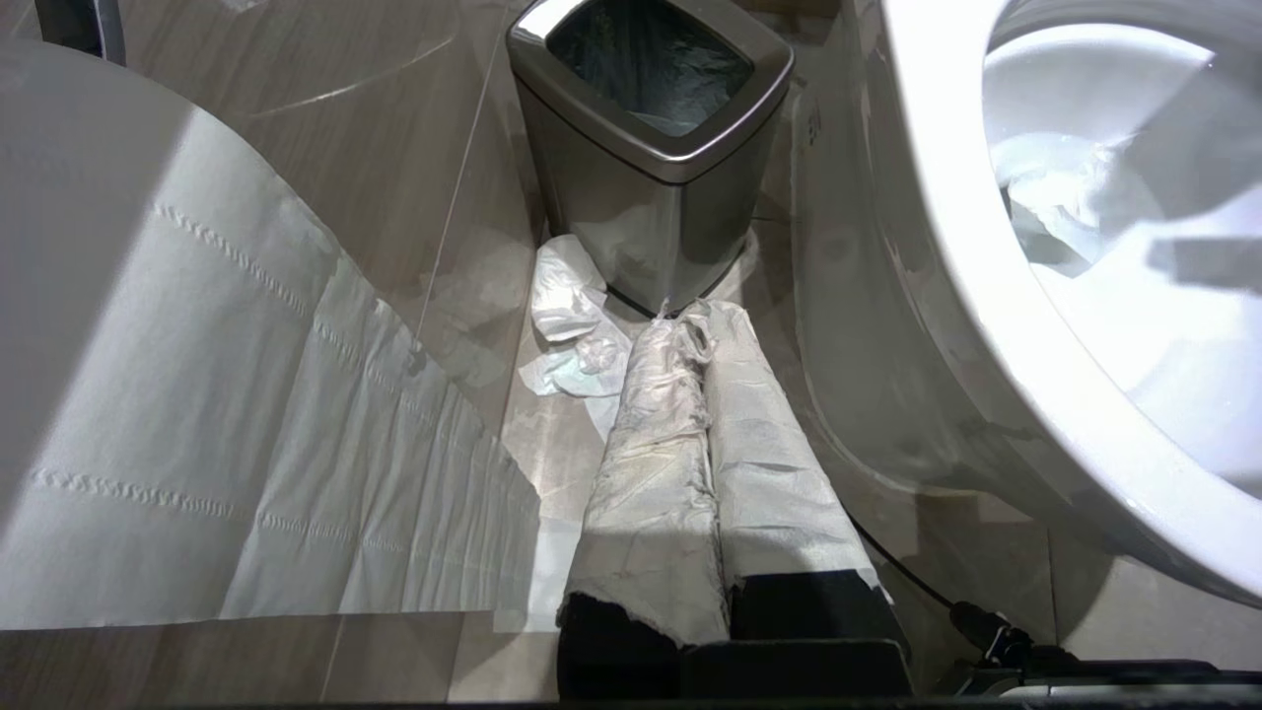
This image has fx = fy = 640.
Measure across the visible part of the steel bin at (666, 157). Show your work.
Actual span: about 22.2 cm
Edges: (532, 157), (767, 157)
Span in pixels = 767 - 532 = 235 px
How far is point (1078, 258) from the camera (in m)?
0.492
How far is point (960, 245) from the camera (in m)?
0.331
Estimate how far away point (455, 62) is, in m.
0.468
